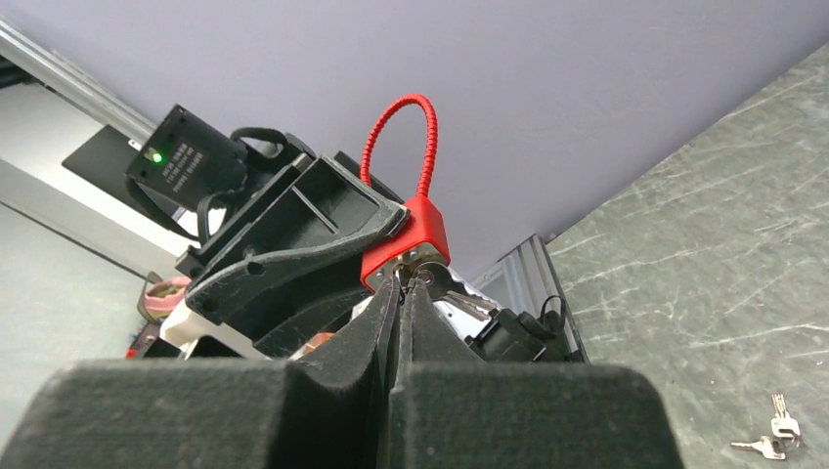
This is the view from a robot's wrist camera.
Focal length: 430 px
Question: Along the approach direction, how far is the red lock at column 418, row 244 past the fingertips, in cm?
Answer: Approx. 1.2 cm.

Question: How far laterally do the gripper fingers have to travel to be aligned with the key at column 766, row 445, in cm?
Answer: It's 31.6 cm right.

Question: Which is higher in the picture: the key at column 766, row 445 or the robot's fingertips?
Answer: The robot's fingertips are higher in the picture.

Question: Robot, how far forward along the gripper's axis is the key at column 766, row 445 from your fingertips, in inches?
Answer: I'd say 0.7 in.

